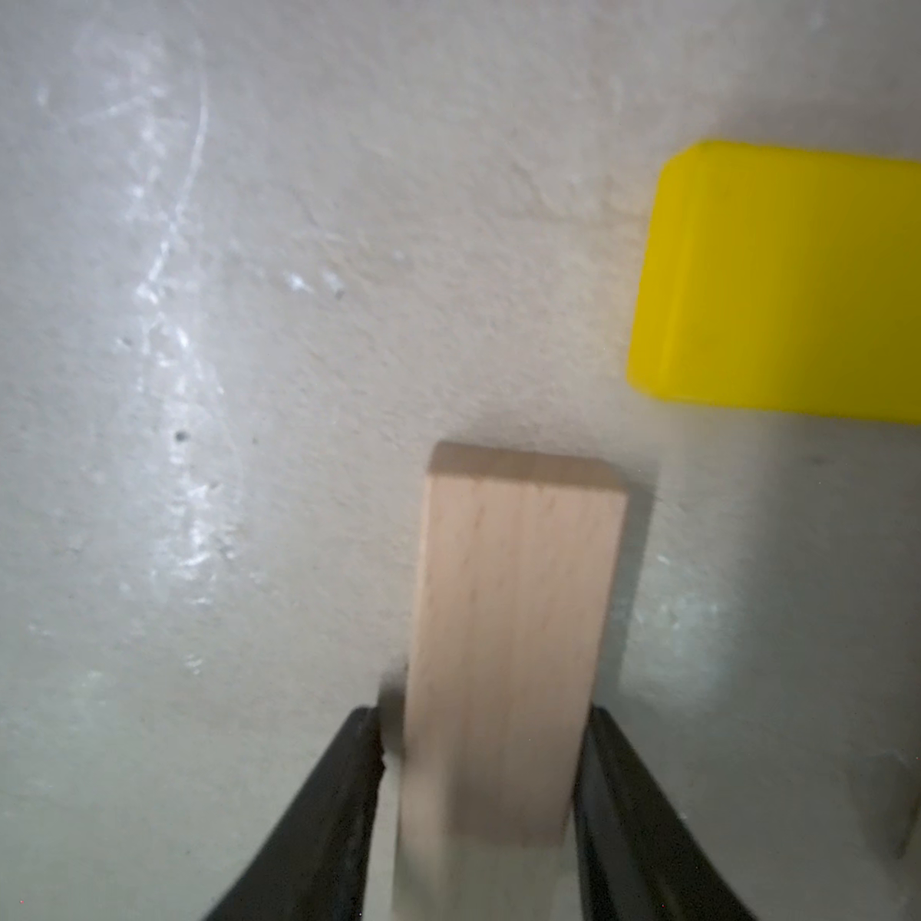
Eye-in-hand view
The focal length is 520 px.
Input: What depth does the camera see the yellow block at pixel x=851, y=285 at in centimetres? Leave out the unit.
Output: 6.6
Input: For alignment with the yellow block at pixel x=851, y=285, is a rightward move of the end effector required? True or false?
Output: True
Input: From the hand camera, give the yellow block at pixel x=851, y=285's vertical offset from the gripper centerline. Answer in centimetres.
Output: up: 7.6
